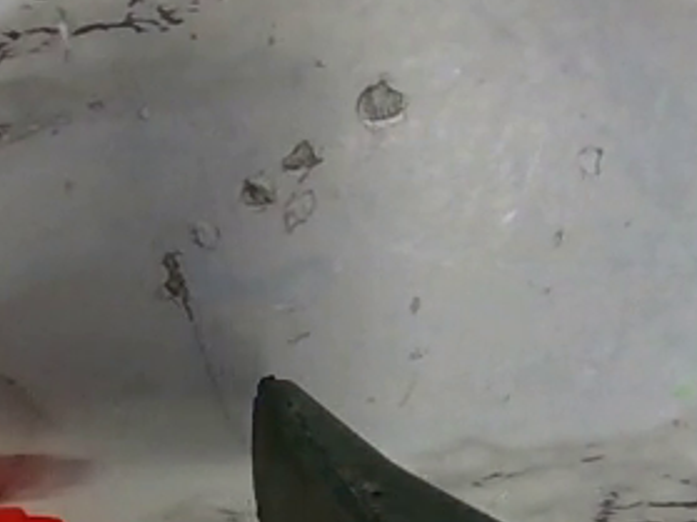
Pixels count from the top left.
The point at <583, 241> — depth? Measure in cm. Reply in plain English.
I'd estimate 15 centimetres.
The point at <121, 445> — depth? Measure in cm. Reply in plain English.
I'd estimate 16 centimetres.
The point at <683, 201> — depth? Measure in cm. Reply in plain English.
I'd estimate 15 centimetres.
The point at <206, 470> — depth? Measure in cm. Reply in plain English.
I'd estimate 16 centimetres.
